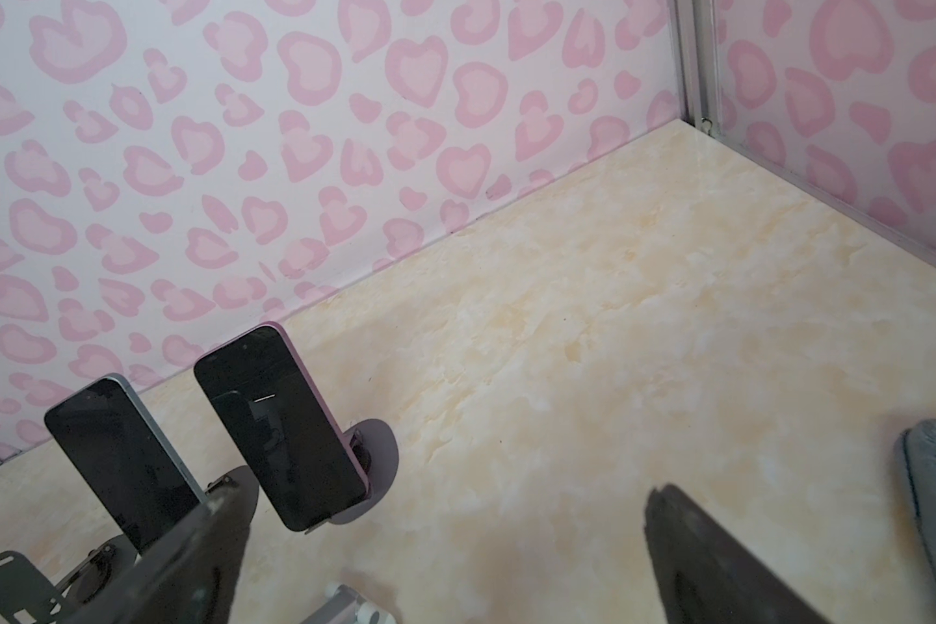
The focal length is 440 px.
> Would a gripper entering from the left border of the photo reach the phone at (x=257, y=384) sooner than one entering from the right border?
yes
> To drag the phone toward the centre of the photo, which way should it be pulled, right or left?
right
